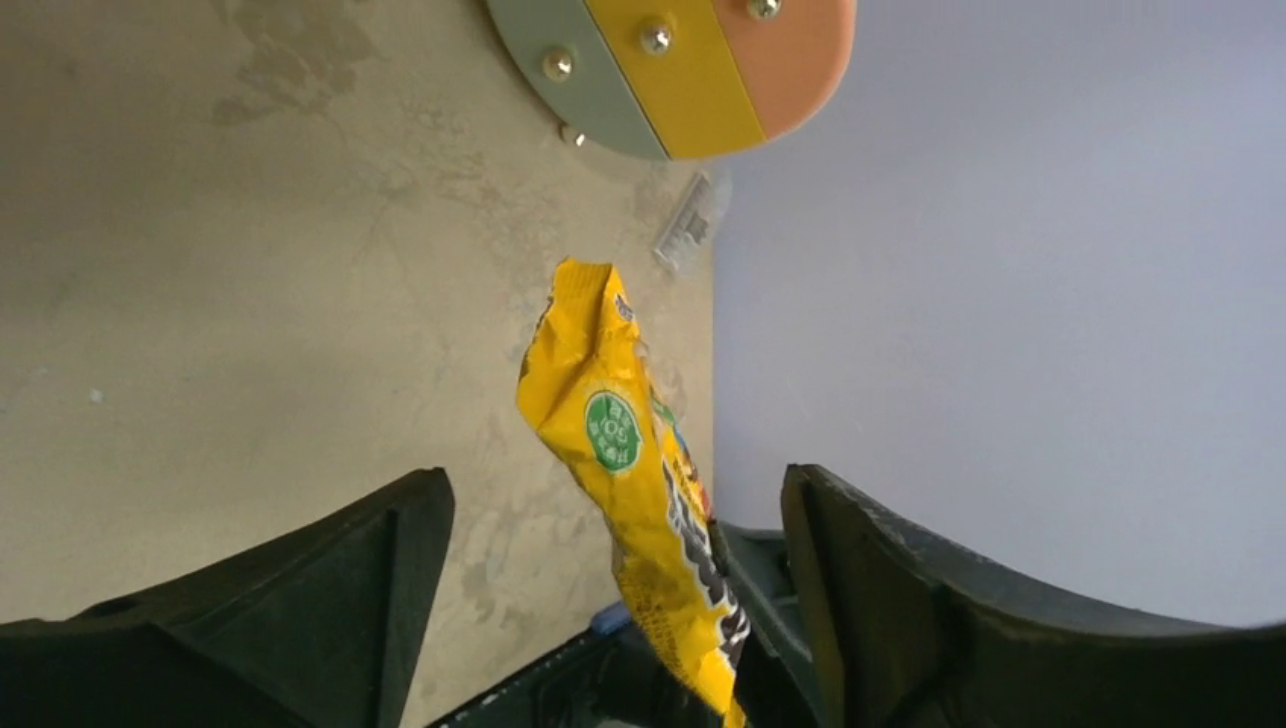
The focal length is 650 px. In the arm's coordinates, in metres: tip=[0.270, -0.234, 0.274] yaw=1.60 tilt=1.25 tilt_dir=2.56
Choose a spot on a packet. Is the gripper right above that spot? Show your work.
Packet: at (596, 413)
Going straight down, the gripper lands at: (618, 480)
Error right in the image ~ -0.021 m
Error up in the image ~ 0.016 m
Image right, in the arm's axes = (cos(yaw), sin(yaw)) = (cos(1.60), sin(1.60)) = (-0.029, 1.000)
Image up, in the arm's axes = (-sin(yaw), cos(yaw)) = (-1.000, -0.029)
Move = error right * image right + error up * image up = -0.021 * (-0.029, 1.000) + 0.016 * (-1.000, -0.029) = (-0.015, -0.021) m
New position = tip + move = (0.270, -0.234) + (-0.015, -0.021) = (0.255, -0.255) m
Length of the move = sqrt((-0.015)**2 + (-0.021)**2) = 0.026 m
Lined up (within 0.02 m)? 0.026 >= 0.02, so no
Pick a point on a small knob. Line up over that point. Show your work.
Small knob: at (560, 64)
Going straight down, the gripper lands at: (618, 480)
Error right in the image ~ 0.218 m (as if seen from straight overhead; perspective puts the point's pixel left of the landing spot)
Error up in the image ~ 0.251 m
Image right, in the arm's axes = (cos(yaw), sin(yaw)) = (cos(1.60), sin(1.60)) = (-0.029, 1.000)
Image up, in the arm's axes = (-sin(yaw), cos(yaw)) = (-1.000, -0.029)
Move = error right * image right + error up * image up = 0.218 * (-0.029, 1.000) + 0.251 * (-1.000, -0.029) = (-0.257, 0.211) m
New position = tip + move = (0.270, -0.234) + (-0.257, 0.211) = (0.013, -0.023) m
Length of the move = sqrt((-0.257)**2 + 0.211**2) = 0.333 m
Lined up before moving (within 0.02 m)? 0.333 >= 0.02, so no
